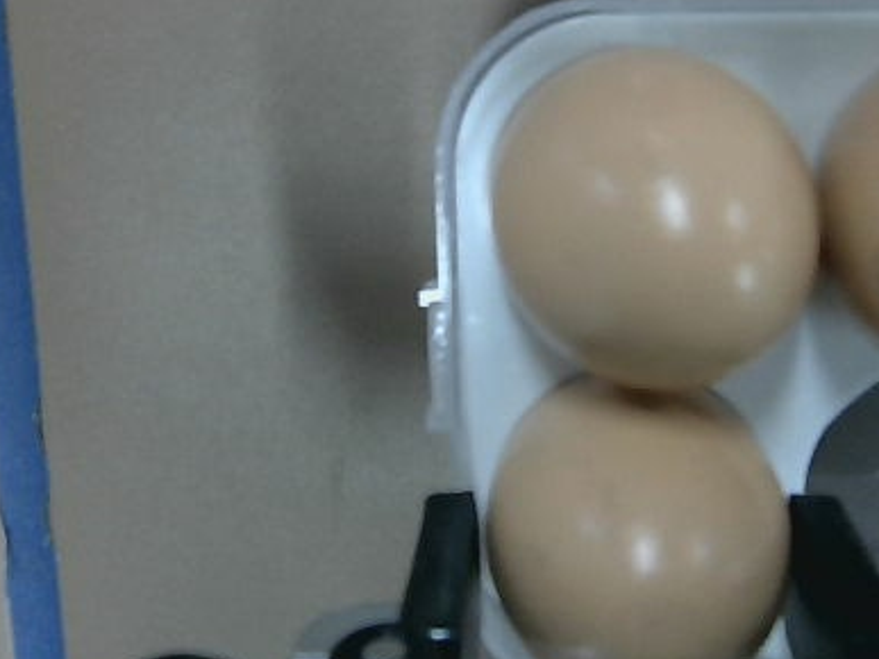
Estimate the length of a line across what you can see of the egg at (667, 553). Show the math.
Actual size ≈ 3.9 cm
Edges: (487, 527), (786, 570)
Apparent size = √((786 - 487)² + (570 - 527)²) = 302 px
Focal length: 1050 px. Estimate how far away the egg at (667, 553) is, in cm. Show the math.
Distance = focal length × actual size / apparent size = 1050 × 3.9 / 302 = 13.6 cm
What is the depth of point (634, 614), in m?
0.12
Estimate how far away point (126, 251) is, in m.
0.19
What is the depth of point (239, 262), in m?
0.19
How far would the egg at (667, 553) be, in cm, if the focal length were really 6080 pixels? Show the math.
Distance = focal length × actual size / apparent size = 6080 × 3.9 / 302 = 78.5 cm
